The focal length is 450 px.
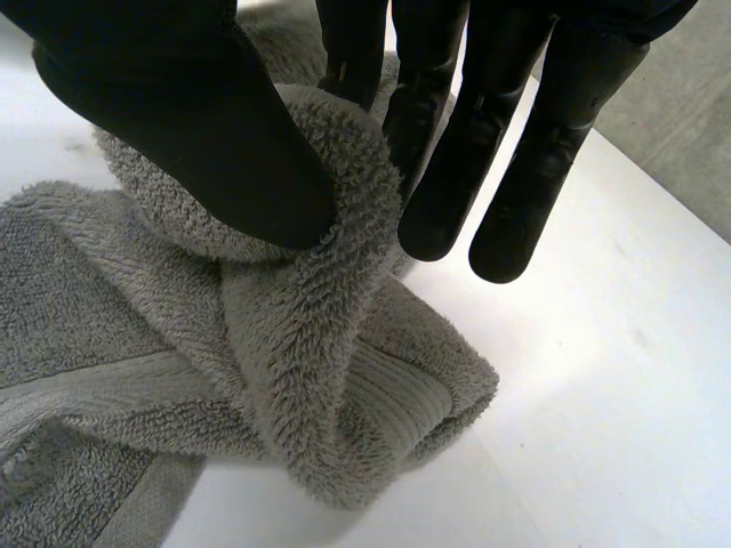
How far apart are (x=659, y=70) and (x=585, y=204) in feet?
0.89

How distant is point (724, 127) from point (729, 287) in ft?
0.70

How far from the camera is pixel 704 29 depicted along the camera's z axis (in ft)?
1.82

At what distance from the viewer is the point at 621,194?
54.8 cm

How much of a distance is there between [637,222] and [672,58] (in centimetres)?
25.2

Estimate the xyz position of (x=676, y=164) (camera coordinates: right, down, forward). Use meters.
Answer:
(0.425, -0.142, 0.600)

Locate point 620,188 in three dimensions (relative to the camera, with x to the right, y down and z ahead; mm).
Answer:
(323, -102, 557)

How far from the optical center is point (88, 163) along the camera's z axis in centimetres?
25.1

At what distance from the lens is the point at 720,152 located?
0.56 m

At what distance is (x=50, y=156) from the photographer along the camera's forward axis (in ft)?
0.81

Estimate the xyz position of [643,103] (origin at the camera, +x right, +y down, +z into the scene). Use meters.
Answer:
(0.392, -0.232, 0.619)

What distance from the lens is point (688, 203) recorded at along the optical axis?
1.956 feet

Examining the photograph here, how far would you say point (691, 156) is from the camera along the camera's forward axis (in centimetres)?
58.6

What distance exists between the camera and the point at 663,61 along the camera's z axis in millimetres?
594

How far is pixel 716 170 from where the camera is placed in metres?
0.57
